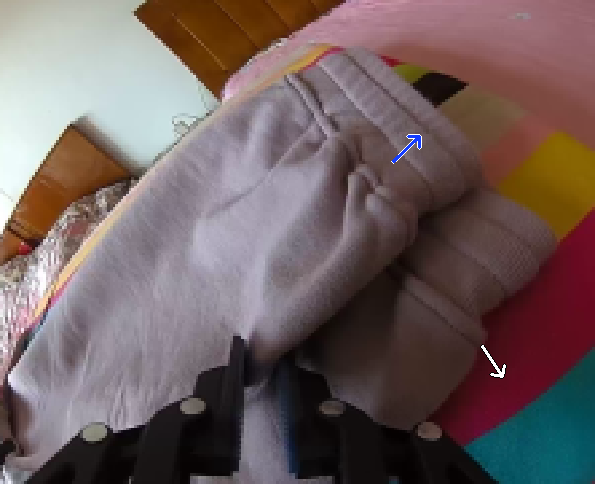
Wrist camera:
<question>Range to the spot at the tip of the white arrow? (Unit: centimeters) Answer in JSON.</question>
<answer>{"answer_cm": 8.5}</answer>
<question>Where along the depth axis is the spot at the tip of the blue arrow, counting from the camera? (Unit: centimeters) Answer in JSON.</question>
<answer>{"answer_cm": 12.7}</answer>
